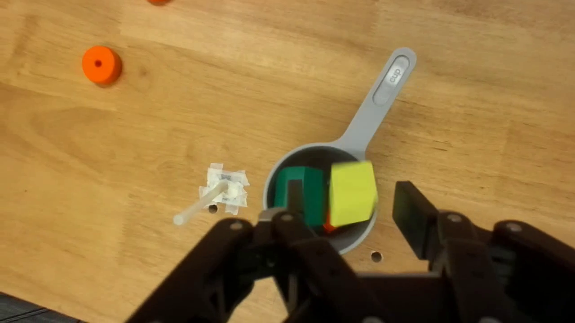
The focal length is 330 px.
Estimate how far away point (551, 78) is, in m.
0.275
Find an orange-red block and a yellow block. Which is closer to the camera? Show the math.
Orange-red block: pixel (102, 65), depth ≈ 32.1 cm
Yellow block: pixel (353, 193), depth ≈ 19.6 cm
Comparison: 19.6 < 32.1
Closer to the camera: yellow block
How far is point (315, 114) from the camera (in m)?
0.303
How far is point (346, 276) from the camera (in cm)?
8.7
